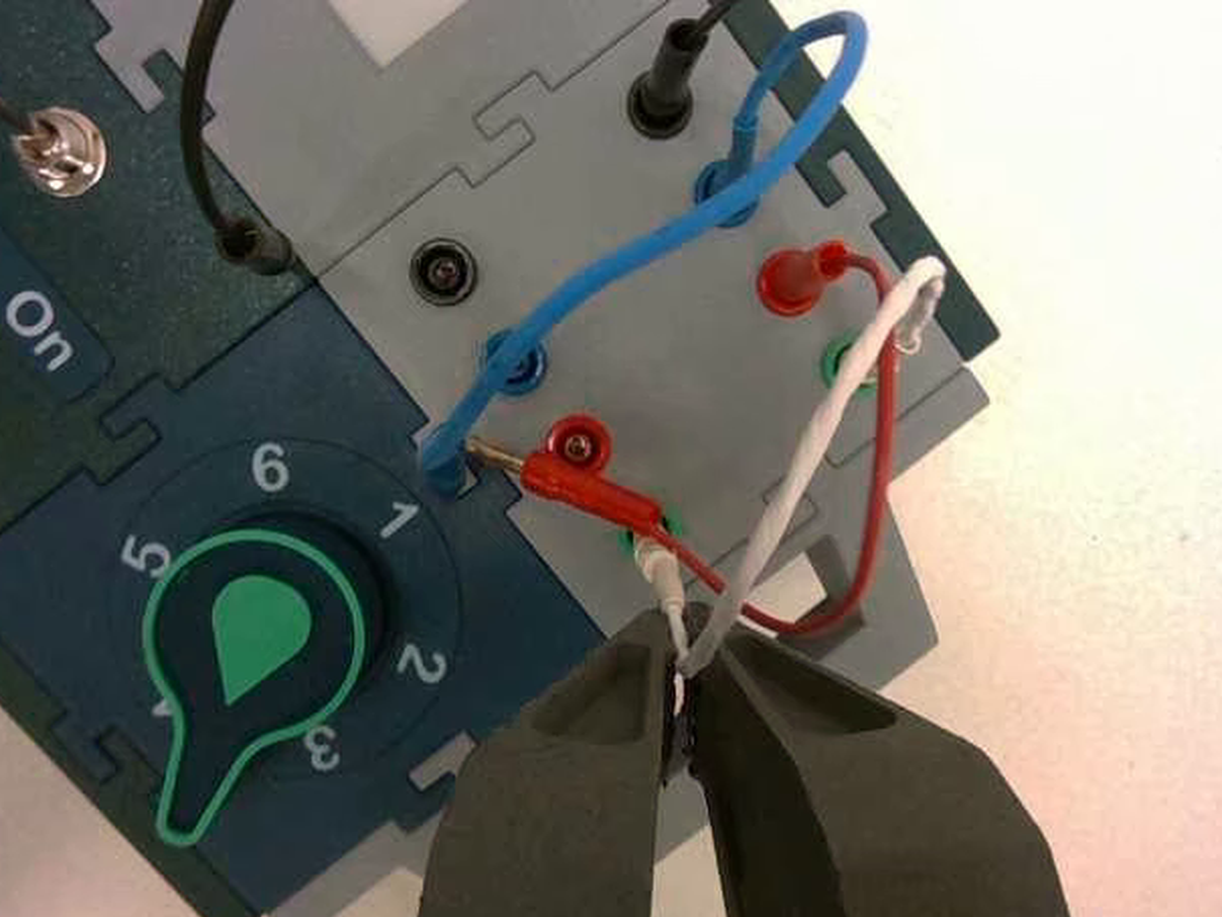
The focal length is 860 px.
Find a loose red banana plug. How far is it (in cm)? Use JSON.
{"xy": [591, 492], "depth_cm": 17.7}
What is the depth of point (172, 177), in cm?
17.5
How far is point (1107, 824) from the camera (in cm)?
29.8
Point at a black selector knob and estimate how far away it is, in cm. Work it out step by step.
Location: (262, 624)
Opposite edges: (159, 582), (300, 733)
Apparent span = √((300 - 159)² + (733 - 582)²) = 207 px
True span ≈ 3.9 cm
Distance from the camera = focal length × true span / apparent span = 860 × 3.9 / 207 = 16.2 cm
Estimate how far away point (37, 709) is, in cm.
18.3
